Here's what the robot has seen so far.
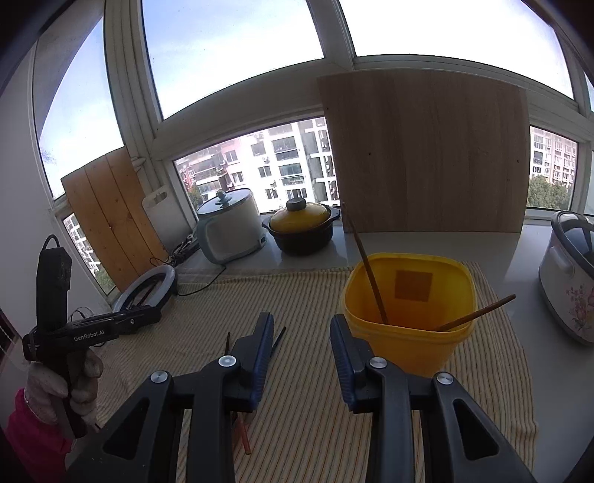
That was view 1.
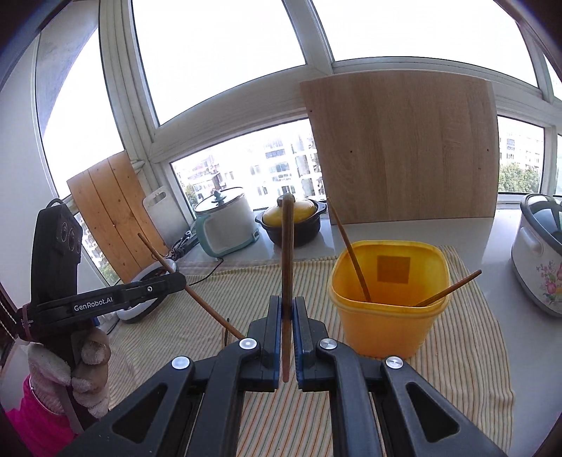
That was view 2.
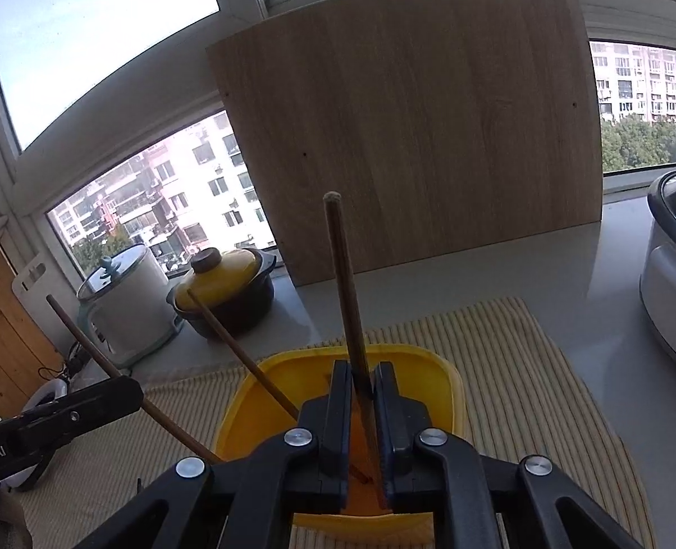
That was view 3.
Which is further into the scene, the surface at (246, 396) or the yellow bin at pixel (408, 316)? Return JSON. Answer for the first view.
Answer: {"answer": "yellow bin at pixel (408, 316)"}
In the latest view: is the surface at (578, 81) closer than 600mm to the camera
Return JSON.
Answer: {"answer": true}
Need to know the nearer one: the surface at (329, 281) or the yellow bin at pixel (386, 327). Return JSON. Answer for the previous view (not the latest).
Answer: {"answer": "yellow bin at pixel (386, 327)"}
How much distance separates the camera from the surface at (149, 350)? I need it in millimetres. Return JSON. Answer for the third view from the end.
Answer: {"answer_mm": 390}
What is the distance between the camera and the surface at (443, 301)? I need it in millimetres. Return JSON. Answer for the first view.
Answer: {"answer_mm": 252}
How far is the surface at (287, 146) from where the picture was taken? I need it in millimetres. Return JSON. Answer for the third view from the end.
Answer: {"answer_mm": 619}
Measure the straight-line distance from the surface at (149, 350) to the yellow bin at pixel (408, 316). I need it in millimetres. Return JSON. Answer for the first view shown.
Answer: {"answer_mm": 507}
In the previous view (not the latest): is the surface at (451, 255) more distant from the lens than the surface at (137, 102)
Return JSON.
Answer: {"answer": false}
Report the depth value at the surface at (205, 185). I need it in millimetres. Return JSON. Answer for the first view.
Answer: {"answer_mm": 772}
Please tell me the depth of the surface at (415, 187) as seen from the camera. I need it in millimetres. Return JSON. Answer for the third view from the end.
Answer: {"answer_mm": 481}
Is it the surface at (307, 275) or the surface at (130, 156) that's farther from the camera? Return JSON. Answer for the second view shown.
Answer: {"answer": "surface at (130, 156)"}
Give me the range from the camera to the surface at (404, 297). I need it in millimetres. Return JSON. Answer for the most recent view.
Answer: {"answer_mm": 477}
